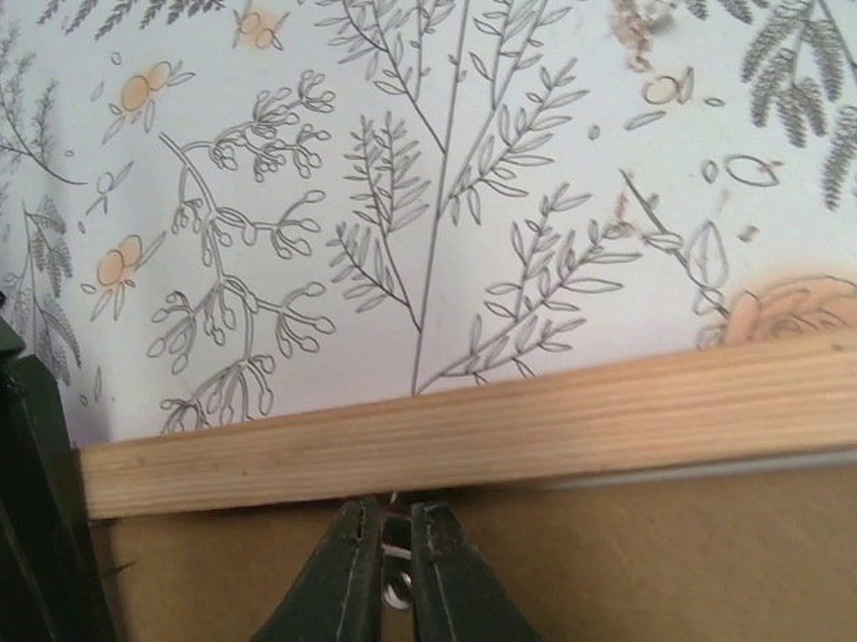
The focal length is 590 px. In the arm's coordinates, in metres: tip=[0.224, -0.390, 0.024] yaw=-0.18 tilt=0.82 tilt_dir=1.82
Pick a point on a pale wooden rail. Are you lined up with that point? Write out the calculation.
Pale wooden rail: at (849, 386)
Spot straight below the gripper: (400, 534)
Offset right in the image ≈ 0.064 m
Offset up in the image ≈ 0.019 m
Image right, in the arm's axes = (cos(yaw), sin(yaw)) = (cos(-0.18), sin(-0.18)) = (0.984, -0.179)
Image up, in the arm's axes = (-sin(yaw), cos(yaw)) = (0.179, 0.984)
Move = offset right × image right + offset up × image up = 0.064 × (0.984, -0.179) + 0.019 × (0.179, 0.984) = (0.066, 0.007) m
Goal = tip + move = (0.224, -0.390) + (0.066, 0.007) = (0.290, -0.383) m
Distance to move = √(0.066² + 0.007²) = 0.066 m
Lined up (within 0.02 m)? 0.066 ≥ 0.02, so no
